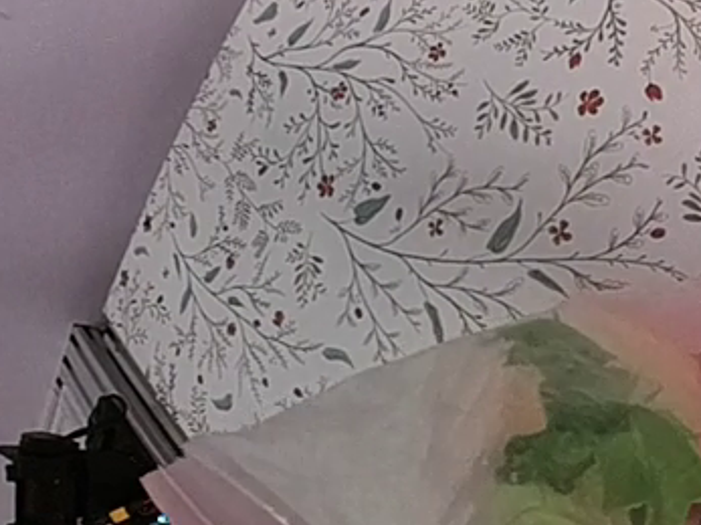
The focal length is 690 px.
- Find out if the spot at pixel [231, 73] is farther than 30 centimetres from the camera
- yep
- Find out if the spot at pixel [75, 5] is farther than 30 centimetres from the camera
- yep
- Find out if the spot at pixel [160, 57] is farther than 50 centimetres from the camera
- yep
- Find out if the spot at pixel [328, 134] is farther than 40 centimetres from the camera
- yep
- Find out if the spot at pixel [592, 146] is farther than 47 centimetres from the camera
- nope
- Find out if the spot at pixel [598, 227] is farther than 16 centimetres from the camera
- yep
